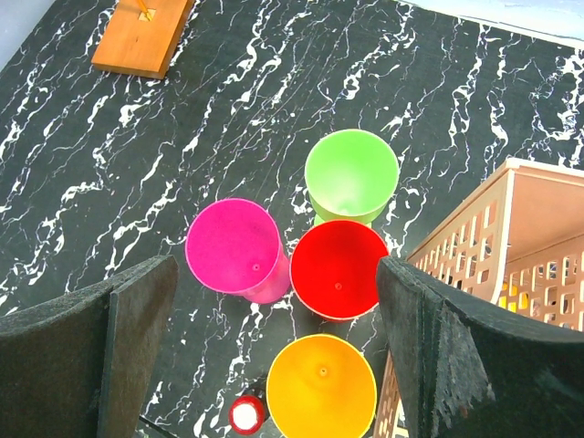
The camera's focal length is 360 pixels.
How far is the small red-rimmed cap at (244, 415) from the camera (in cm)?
35.0
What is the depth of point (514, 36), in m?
0.53
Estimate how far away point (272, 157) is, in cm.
51.0
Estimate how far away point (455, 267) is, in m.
0.25
